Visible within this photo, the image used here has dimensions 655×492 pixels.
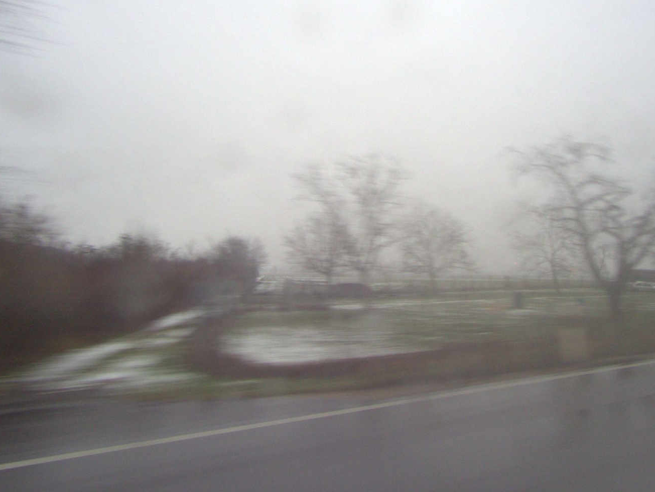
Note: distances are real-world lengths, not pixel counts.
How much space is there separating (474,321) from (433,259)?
113 feet

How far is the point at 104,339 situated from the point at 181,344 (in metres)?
3.23

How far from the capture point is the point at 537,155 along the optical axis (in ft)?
88.7

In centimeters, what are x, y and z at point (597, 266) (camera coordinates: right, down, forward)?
(1397, 100, 2594)

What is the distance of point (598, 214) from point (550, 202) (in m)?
2.65

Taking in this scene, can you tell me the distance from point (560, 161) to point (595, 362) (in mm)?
20991

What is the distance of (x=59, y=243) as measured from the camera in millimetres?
13141

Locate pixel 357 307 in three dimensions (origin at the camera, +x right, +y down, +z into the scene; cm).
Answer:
(176, 347, 2887)

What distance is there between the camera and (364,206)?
91.8 feet

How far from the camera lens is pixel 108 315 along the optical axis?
58.7 ft

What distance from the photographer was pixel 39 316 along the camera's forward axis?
41.4ft

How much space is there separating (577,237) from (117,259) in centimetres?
2247

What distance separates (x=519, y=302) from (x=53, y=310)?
30.4m

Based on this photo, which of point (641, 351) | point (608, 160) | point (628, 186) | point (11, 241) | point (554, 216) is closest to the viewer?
point (641, 351)

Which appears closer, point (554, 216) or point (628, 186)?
point (628, 186)

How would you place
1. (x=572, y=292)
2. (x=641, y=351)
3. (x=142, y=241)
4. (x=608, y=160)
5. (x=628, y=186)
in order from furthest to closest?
(x=608, y=160)
(x=628, y=186)
(x=142, y=241)
(x=641, y=351)
(x=572, y=292)

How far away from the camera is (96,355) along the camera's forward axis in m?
12.4

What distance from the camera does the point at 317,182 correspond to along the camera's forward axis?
28636 mm

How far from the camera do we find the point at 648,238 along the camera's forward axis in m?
25.0

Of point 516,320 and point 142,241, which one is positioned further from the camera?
point 516,320

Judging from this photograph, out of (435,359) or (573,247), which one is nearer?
(435,359)

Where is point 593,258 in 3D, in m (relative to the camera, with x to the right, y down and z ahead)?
(13.79, 0.62, 25.99)

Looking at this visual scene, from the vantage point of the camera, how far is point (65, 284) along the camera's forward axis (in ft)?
46.7
